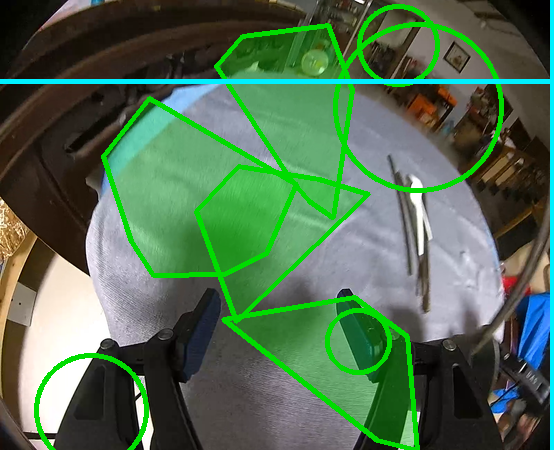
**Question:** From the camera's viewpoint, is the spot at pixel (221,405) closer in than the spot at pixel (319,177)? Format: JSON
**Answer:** {"estimate": true}

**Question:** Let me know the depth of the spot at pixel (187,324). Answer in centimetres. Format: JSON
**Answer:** {"estimate_cm": 7.9}

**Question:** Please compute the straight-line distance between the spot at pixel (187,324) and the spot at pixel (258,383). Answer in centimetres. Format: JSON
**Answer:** {"estimate_cm": 9.2}

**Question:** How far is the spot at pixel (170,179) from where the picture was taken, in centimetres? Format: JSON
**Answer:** {"estimate_cm": 19.0}

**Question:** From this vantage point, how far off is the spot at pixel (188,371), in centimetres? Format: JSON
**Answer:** {"estimate_cm": 6.3}

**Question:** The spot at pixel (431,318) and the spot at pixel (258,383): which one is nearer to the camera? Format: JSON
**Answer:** {"estimate": "spot at pixel (258,383)"}

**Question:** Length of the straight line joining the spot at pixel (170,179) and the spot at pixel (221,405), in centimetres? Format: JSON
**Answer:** {"estimate_cm": 20.7}

